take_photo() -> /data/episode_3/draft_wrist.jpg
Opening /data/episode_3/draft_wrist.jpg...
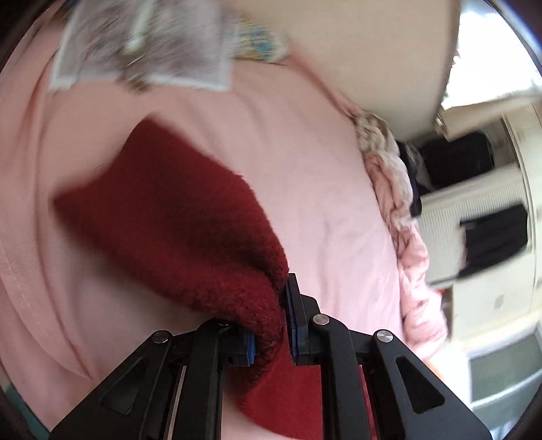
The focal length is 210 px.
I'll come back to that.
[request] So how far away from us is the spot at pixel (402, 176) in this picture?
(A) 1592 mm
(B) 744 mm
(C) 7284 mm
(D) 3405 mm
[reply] (B) 744 mm
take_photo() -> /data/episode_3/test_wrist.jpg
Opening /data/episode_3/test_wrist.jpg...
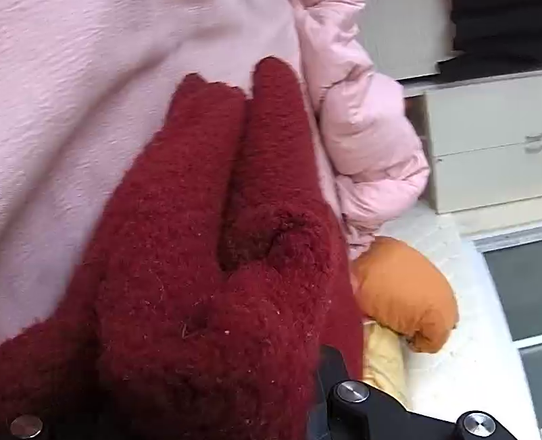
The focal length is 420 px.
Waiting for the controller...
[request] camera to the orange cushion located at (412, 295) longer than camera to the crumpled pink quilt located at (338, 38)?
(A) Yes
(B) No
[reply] (A) Yes
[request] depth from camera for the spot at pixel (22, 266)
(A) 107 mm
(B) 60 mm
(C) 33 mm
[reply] (A) 107 mm
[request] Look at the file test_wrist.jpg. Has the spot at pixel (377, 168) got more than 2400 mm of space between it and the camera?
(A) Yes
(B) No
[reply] (B) No
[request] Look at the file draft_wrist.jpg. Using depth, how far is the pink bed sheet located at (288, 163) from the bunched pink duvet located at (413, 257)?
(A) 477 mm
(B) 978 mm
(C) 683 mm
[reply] (B) 978 mm
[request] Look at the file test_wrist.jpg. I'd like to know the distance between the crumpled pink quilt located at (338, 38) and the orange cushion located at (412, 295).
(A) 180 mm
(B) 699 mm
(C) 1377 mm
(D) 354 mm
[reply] (B) 699 mm
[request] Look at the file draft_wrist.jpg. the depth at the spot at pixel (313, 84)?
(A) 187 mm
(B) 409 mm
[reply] (B) 409 mm
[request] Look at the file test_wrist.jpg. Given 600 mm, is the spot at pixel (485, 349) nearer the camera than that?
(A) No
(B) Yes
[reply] (A) No
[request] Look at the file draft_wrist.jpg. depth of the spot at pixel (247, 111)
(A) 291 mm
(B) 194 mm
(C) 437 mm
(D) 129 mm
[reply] (B) 194 mm
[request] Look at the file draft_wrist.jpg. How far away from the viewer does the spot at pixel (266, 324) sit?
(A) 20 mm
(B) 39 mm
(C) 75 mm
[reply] (C) 75 mm
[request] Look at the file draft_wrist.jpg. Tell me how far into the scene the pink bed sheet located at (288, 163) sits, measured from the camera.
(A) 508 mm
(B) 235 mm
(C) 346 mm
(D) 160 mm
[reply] (B) 235 mm
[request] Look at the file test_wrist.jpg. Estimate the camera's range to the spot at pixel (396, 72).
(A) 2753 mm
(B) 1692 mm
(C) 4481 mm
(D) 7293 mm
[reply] (B) 1692 mm
